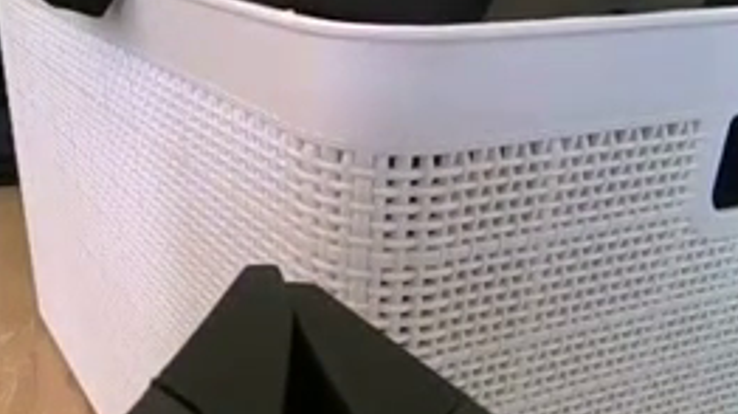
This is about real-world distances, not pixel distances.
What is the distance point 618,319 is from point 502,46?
87mm

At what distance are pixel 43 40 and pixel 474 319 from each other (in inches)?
9.18

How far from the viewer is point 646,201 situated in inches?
8.92

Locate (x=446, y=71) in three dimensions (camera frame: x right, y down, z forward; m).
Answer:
(0.014, -0.026, 0.181)

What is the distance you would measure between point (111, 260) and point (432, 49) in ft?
0.655

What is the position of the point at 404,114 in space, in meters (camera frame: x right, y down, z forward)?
(0.006, -0.018, 0.182)

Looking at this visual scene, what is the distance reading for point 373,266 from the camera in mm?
194

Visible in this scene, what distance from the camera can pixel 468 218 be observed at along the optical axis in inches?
7.85

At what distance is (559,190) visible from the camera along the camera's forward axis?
210 mm

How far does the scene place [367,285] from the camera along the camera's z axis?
19.5 centimetres

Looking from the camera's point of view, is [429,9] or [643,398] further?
[643,398]

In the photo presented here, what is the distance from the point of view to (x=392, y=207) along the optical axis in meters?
0.190

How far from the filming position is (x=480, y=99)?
0.617 feet

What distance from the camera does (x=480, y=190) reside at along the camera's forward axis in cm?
19.8

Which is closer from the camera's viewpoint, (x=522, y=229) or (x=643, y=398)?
(x=522, y=229)

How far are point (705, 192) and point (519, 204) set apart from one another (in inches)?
2.23

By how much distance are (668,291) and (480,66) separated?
93 mm

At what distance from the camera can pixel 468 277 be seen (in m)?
0.206

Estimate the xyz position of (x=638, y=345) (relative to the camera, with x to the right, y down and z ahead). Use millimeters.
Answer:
(66, 34, 247)

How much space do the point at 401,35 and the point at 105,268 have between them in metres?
0.212
